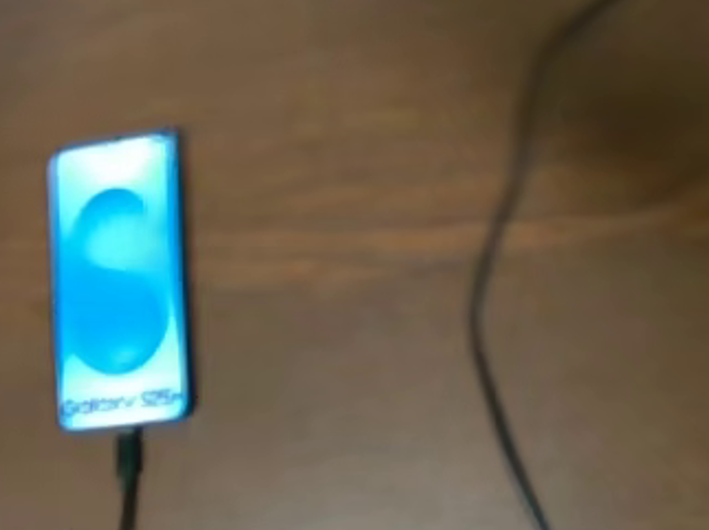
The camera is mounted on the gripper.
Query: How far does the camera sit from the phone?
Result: The phone sits about 382 millimetres away.
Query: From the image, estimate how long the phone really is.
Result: around 154 millimetres
